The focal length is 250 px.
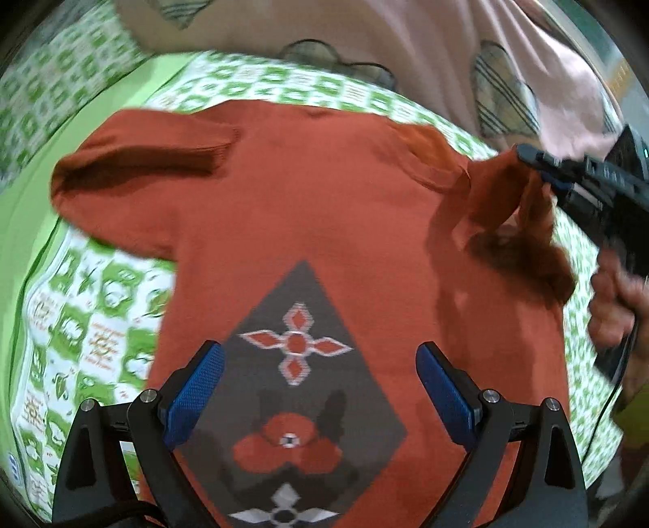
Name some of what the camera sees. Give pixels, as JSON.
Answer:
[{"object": "green-patterned bedsheet", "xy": [93, 333]}]

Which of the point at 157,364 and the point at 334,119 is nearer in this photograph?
the point at 157,364

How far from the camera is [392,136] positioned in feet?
0.874

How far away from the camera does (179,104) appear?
9.13 inches

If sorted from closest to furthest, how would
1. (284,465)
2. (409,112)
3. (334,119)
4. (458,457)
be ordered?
1. (284,465)
2. (458,457)
3. (334,119)
4. (409,112)

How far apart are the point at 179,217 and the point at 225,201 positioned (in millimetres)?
42

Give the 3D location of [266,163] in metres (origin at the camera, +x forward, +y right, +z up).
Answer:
(0.222, -0.051, 0.106)

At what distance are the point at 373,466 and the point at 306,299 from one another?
139mm

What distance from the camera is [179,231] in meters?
0.179

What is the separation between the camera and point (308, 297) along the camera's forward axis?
18.7 cm

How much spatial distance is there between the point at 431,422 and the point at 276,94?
1.331ft

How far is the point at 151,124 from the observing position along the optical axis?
0.195 meters

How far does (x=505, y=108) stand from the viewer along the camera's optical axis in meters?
0.290

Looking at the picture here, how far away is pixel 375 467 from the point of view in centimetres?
14.1

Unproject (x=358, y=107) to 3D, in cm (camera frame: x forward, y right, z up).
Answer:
(29.6, 5.5, 23.4)

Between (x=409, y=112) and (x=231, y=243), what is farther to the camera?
(x=409, y=112)

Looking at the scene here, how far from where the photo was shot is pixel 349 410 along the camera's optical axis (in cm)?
15.8

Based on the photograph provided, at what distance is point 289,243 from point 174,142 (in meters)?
0.153
